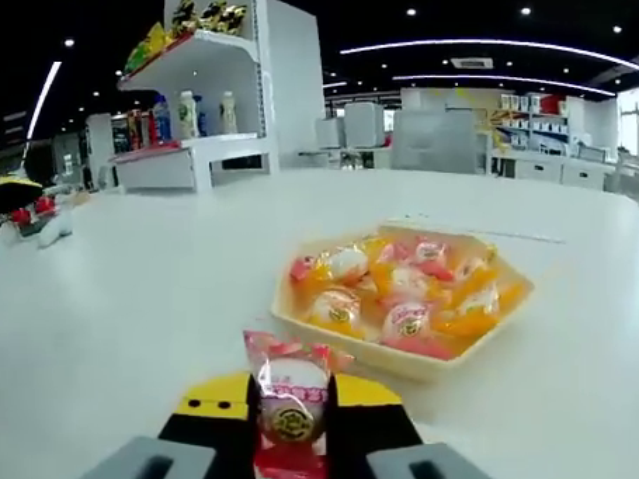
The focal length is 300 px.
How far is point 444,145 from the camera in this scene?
130.9 centimetres

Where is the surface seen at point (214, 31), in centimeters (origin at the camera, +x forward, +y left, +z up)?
(81.8, 35.7, 74.5)

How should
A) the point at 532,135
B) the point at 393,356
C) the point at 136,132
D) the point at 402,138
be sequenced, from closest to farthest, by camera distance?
1. the point at 393,356
2. the point at 136,132
3. the point at 402,138
4. the point at 532,135

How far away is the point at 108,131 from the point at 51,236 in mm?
7312

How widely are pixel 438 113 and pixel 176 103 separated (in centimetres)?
119.8

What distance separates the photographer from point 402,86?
5.210m

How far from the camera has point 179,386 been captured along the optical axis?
15.9 centimetres

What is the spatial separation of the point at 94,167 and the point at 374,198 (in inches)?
290.92

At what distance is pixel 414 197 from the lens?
0.612 m

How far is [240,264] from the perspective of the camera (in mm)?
342

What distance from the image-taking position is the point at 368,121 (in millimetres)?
2347

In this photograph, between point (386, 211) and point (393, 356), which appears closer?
point (393, 356)

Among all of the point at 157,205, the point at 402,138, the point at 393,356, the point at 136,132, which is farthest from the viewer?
the point at 402,138

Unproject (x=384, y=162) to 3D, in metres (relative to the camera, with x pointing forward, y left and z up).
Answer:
(2.369, -0.544, 0.636)

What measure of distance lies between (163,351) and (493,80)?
706.5 cm

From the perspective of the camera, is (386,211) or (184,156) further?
(184,156)

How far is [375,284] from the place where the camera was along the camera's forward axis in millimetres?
219

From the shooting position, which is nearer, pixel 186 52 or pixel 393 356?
pixel 393 356

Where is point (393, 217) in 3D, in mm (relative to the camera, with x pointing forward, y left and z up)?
(486, -125, 37)

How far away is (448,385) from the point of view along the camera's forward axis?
0.153 meters

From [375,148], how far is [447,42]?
348.6 centimetres

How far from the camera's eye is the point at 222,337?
0.694 ft

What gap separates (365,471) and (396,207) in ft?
1.706
